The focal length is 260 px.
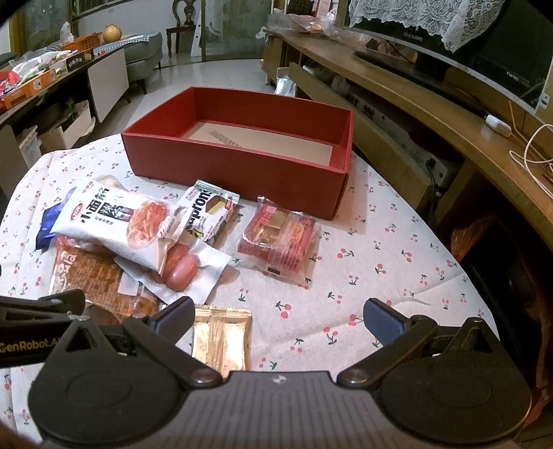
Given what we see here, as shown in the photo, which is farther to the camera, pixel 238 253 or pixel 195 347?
pixel 238 253

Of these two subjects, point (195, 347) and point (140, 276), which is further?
point (140, 276)

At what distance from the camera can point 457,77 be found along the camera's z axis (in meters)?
0.462

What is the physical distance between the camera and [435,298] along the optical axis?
0.234 metres

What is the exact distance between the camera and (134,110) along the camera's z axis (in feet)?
3.786

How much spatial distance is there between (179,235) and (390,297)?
208mm

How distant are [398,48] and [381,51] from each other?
0.504ft

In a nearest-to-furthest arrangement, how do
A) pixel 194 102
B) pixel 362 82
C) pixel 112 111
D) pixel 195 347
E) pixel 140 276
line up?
pixel 195 347 → pixel 140 276 → pixel 362 82 → pixel 194 102 → pixel 112 111

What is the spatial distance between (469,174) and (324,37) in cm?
96.3

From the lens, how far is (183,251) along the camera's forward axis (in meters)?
0.222

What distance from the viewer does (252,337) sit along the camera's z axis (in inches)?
7.87

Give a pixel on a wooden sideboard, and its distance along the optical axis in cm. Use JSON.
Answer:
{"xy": [431, 114], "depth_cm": 26.3}

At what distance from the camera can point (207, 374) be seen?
55 mm

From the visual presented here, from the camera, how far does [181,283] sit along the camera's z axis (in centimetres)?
20.8

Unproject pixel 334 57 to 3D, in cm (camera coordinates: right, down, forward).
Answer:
(12.6, -41.8, 47.1)

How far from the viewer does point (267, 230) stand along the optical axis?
240 millimetres

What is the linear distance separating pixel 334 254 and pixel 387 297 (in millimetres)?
71

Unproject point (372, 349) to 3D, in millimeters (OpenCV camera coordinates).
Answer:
(81, 94, 199)
